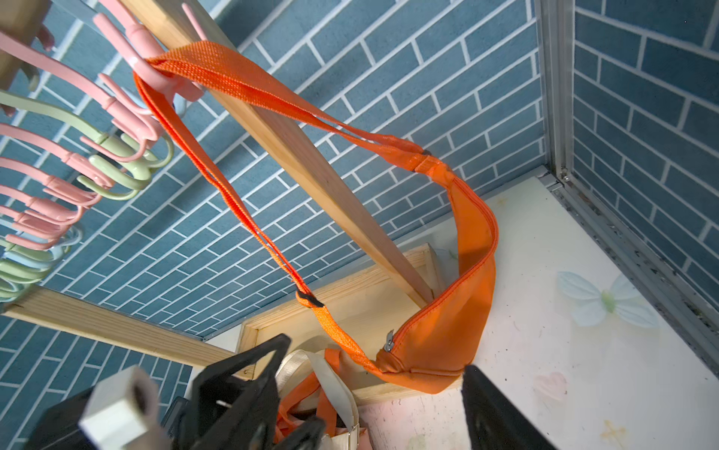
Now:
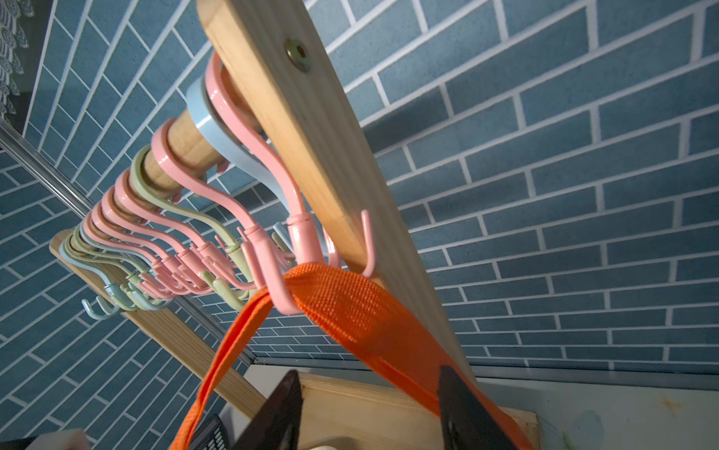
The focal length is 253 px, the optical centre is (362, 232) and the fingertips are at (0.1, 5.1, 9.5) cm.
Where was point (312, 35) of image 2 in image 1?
out of view
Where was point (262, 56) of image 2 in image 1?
out of view
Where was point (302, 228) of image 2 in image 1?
[139, 35]
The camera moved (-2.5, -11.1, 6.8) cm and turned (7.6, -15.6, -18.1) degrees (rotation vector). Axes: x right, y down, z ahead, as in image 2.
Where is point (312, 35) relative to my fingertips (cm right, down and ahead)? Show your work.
Match in image 1: out of view, so can't triangulate
Depth by eye ≈ 11.4 cm
Right of the camera ≈ -2.3 cm
Down from the camera ≈ -8.3 cm
From the fingertips = (right, down, depth) − fingertips = (-2.3, -8.3, 11.4) − (0.1, 5.1, 9.5) = (-2.4, -13.4, 1.9) cm
Would the fingertips close on that exact spot? no
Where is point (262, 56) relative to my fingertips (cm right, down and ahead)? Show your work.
Match in image 1: out of view, so can't triangulate
Depth by eye ≈ 8.9 cm
Right of the camera ≈ -3.6 cm
Down from the camera ≈ -5.8 cm
From the fingertips = (right, down, depth) − fingertips = (-3.6, -5.8, 8.9) − (0.1, 5.1, 9.5) = (-3.7, -10.9, -0.6) cm
Would the fingertips close on that exact spot? no
